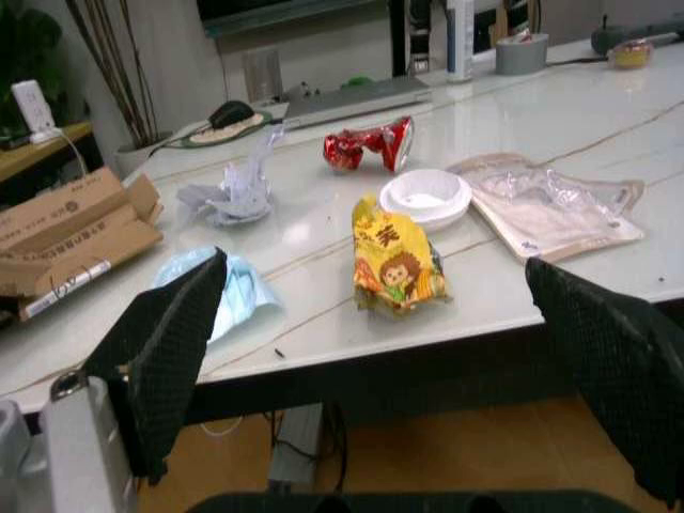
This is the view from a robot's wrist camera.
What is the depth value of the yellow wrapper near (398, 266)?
282 millimetres
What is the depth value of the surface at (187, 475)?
1122 millimetres
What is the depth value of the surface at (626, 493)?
891 millimetres
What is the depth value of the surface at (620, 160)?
392 millimetres
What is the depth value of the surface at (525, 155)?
444 millimetres
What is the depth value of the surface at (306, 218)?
415 millimetres
